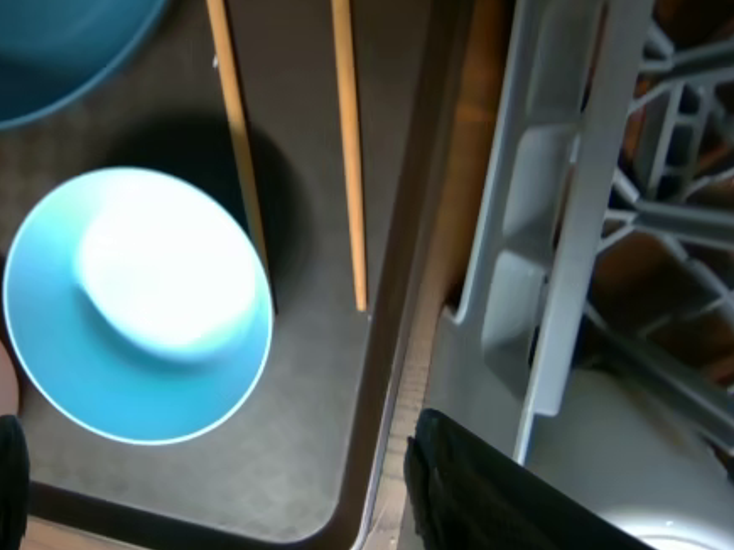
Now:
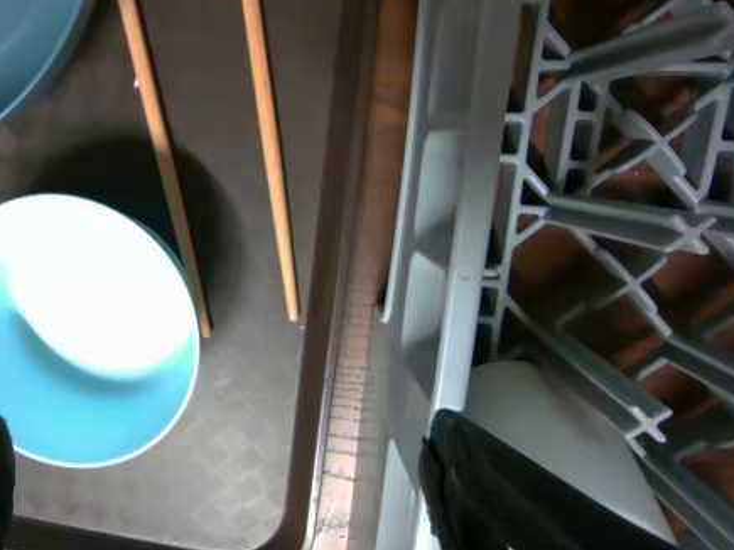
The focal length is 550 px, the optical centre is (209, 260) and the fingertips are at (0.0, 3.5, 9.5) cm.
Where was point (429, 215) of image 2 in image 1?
[519, 214]
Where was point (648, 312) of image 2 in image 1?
out of view
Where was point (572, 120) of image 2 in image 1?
[671, 124]
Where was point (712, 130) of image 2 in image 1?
out of view
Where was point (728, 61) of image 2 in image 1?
out of view
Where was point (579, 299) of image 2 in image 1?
[665, 310]
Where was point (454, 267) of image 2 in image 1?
[561, 265]
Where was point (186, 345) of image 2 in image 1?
[254, 325]
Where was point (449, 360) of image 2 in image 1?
[548, 360]
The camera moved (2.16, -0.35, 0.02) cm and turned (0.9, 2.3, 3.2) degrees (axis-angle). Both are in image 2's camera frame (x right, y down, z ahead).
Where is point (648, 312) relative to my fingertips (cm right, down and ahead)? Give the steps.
Same point in image 1: out of view, so can't triangulate
Depth ≈ 21.6 cm
Right of the camera ≈ 17.5 cm
Down from the camera ≈ 2.1 cm
Offset = (right, down, depth) - fingertips = (17.5, 2.1, 21.6) - (0.0, 3.5, 9.5) = (17.5, -1.4, 12.1) cm
Between the fingers? no
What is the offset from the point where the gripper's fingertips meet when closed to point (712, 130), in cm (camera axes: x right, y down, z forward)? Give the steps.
Same point in image 1: out of view, so can't triangulate
Depth ≈ 19.9 cm
Right of the camera ≈ 18.5 cm
Down from the camera ≈ -4.7 cm
Offset = (right, down, depth) - fingertips = (18.5, -4.7, 19.9) - (0.0, 3.5, 9.5) = (18.5, -8.2, 10.4) cm
Between the fingers? no
